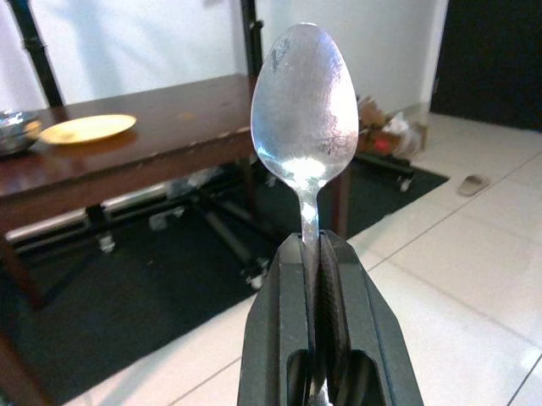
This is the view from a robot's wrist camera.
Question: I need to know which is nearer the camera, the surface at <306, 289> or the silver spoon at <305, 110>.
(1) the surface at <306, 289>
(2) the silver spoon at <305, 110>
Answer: (1) the surface at <306, 289>

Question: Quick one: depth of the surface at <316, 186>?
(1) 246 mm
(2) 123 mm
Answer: (2) 123 mm

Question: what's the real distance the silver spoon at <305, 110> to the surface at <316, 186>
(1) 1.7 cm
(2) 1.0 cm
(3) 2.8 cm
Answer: (3) 2.8 cm

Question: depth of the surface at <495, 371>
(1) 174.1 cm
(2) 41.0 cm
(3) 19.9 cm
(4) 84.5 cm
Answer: (4) 84.5 cm

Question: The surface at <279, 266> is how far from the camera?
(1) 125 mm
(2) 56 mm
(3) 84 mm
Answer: (3) 84 mm

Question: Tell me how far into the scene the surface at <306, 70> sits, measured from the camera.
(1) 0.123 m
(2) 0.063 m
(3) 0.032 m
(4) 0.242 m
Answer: (1) 0.123 m

